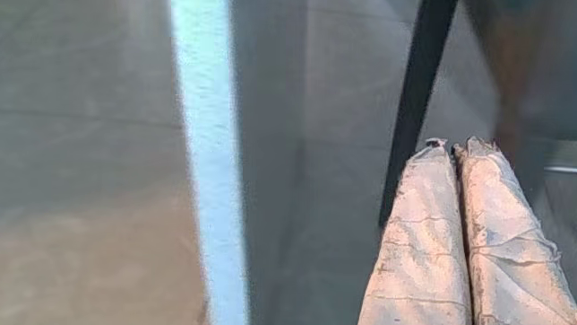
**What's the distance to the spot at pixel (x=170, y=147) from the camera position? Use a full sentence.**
Measured from the camera, the spot at pixel (x=170, y=147) is 1233 millimeters away.

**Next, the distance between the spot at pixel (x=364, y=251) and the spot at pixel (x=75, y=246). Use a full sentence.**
As the crow flies, the spot at pixel (x=364, y=251) to the spot at pixel (x=75, y=246) is 477 millimeters.

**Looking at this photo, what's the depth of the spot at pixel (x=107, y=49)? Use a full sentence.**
From the look of it, the spot at pixel (x=107, y=49) is 1520 millimeters from the camera.

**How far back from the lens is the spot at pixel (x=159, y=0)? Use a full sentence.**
Along the camera's viewing axis, the spot at pixel (x=159, y=0) is 1742 millimeters out.

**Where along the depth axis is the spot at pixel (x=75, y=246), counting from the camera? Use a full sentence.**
Looking through the camera, the spot at pixel (x=75, y=246) is about 1029 millimeters away.

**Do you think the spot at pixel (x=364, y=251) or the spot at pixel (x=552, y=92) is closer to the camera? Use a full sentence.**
Out of the spot at pixel (x=364, y=251) and the spot at pixel (x=552, y=92), closest to the camera is the spot at pixel (x=552, y=92).

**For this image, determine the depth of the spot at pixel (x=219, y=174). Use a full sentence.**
The camera is separated from the spot at pixel (x=219, y=174) by 513 millimeters.

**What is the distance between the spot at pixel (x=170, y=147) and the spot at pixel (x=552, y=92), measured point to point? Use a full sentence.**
As the crow flies, the spot at pixel (x=170, y=147) to the spot at pixel (x=552, y=92) is 968 millimeters.

